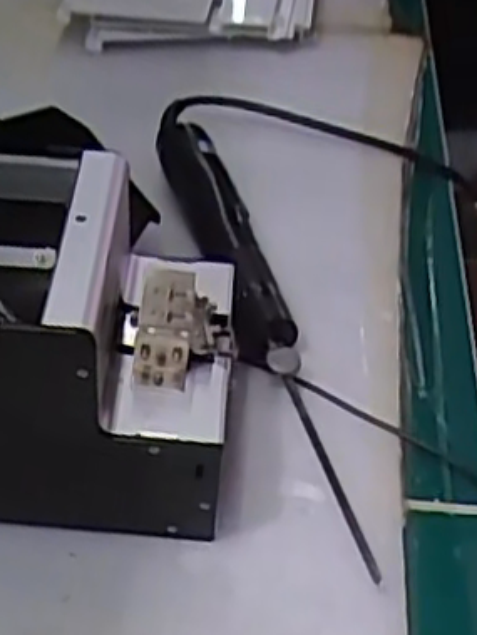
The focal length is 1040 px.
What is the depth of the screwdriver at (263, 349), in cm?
59.6
